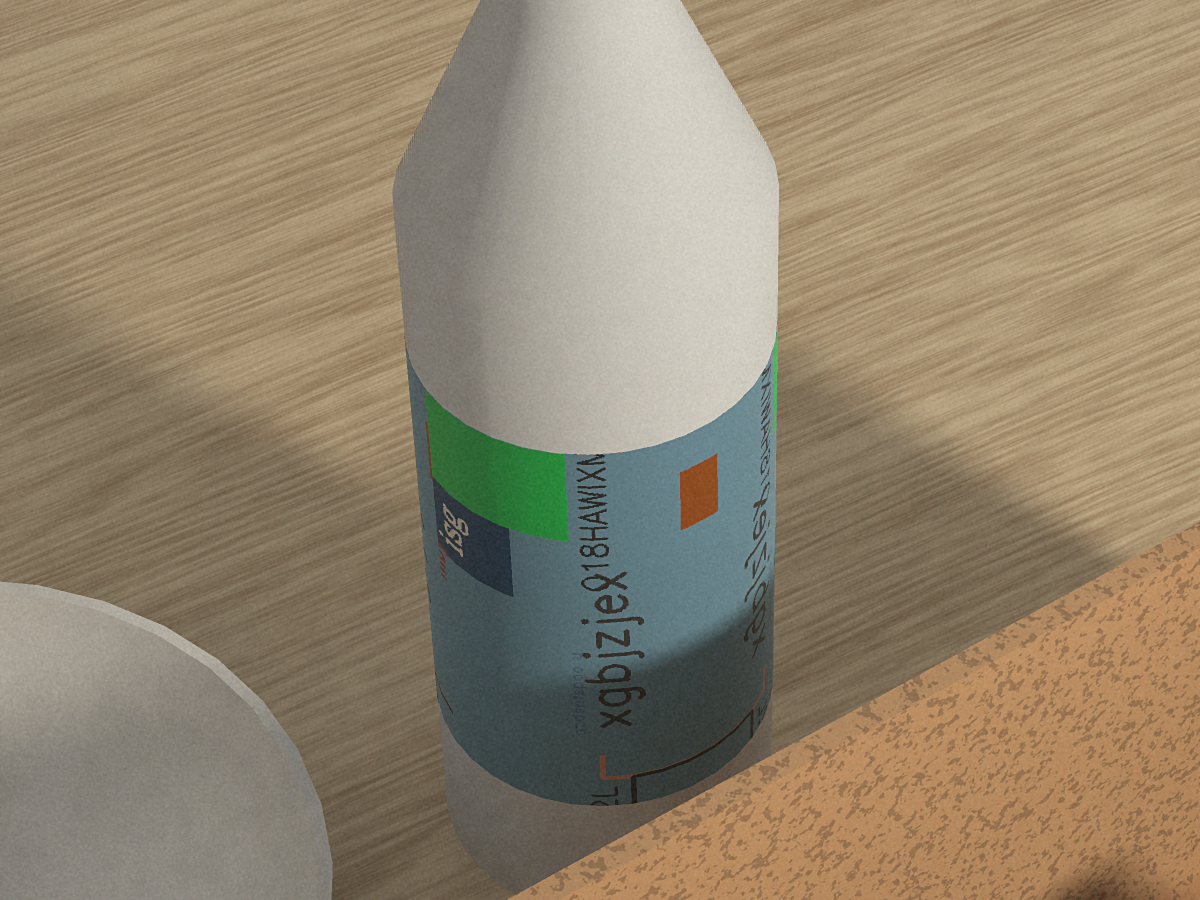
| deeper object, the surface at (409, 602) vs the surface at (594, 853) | the surface at (409, 602) |
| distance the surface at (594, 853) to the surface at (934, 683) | 7.8 cm |
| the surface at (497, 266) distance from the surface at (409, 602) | 21.6 cm |
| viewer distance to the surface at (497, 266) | 67.3 cm |
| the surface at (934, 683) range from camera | 69.4 cm |
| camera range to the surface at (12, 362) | 93.7 cm |
